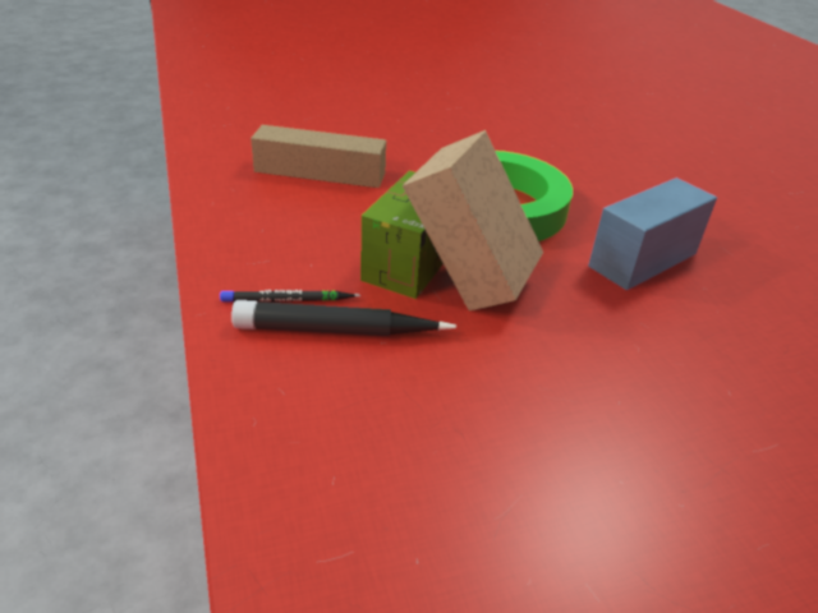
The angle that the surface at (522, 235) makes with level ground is 55 deg.
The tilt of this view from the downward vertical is 52 deg.
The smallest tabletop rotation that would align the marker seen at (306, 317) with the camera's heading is 89 deg.
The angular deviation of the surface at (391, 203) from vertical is 90 deg.
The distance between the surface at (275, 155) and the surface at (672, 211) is 322 mm.
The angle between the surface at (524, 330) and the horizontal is 0 deg.
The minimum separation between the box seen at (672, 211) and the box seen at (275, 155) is 190 mm.
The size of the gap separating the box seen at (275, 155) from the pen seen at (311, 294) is 156 mm.
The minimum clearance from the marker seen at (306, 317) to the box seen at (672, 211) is 135 mm.
